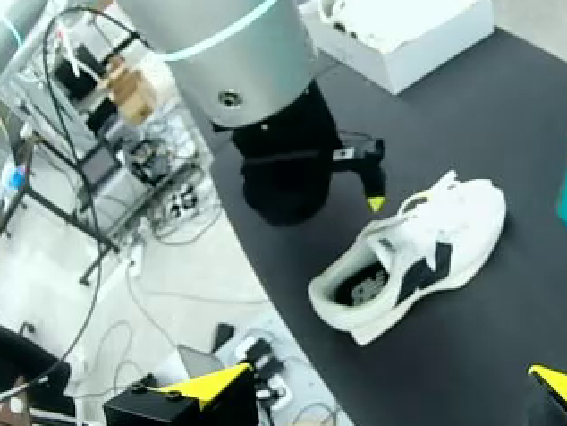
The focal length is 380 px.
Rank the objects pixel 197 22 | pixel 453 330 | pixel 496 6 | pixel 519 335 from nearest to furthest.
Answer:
pixel 197 22 → pixel 519 335 → pixel 453 330 → pixel 496 6

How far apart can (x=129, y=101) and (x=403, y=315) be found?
2904 millimetres

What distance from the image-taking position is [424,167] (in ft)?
1.887

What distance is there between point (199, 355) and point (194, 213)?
87.2 centimetres

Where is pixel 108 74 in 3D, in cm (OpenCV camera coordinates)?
(-202.8, -149.8, 369.2)

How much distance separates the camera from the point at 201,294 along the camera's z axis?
169.6cm

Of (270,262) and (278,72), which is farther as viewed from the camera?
(270,262)

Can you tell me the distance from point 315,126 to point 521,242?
346mm

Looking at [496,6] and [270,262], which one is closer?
[270,262]

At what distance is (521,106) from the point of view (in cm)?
54.7

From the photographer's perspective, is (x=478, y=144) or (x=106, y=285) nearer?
(x=478, y=144)

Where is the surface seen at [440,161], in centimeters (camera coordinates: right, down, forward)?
(24.8, -8.5, 56.7)

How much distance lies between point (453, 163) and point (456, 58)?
10.93 inches

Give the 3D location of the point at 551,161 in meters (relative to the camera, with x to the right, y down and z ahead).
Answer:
(0.404, -0.088, 0.474)

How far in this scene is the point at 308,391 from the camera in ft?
3.703

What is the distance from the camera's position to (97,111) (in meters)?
2.326

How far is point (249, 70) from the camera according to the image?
0.222 metres

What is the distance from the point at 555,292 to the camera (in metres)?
0.387

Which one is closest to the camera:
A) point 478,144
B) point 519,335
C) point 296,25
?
point 296,25

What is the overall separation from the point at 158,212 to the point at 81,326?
88.2 centimetres

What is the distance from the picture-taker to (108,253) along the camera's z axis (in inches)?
87.11

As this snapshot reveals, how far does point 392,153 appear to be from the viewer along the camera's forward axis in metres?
0.619

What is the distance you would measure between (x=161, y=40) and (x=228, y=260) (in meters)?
1.557
